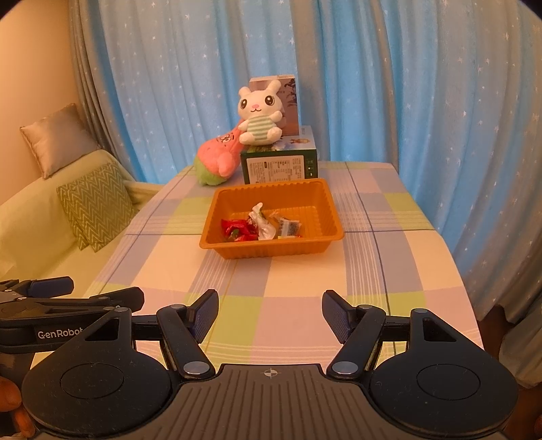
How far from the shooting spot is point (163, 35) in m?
0.824

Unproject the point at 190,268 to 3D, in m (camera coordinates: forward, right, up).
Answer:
(0.515, -0.167, -0.072)

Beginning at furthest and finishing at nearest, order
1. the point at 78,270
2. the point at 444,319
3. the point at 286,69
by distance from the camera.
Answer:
the point at 78,270
the point at 286,69
the point at 444,319

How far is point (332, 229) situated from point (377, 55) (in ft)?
2.039

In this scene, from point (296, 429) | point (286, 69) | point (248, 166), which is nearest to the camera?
point (296, 429)

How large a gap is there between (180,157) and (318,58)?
90.7cm

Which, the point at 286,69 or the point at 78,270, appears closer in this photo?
the point at 286,69

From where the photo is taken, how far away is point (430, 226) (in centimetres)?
53.0

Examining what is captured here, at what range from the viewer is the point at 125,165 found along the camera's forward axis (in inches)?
56.36

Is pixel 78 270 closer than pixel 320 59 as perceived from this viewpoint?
No

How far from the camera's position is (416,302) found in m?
0.382

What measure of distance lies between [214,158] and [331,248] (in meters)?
0.449

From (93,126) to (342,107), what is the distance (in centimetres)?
151.9

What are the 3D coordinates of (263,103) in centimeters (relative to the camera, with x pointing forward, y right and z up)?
(60.8, -1.8, 34.5)

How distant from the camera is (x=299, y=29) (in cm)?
62.1

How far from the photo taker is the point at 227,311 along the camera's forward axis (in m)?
0.422

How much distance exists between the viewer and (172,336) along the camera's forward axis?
71 mm

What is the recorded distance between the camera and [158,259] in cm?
54.3

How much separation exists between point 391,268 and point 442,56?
0.744 metres

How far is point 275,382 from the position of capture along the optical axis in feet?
0.172

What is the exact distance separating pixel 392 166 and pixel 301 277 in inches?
23.40

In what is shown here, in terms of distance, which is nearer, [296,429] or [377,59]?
[296,429]

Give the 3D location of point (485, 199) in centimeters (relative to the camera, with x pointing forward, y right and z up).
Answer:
(76.2, 89.3, 14.3)
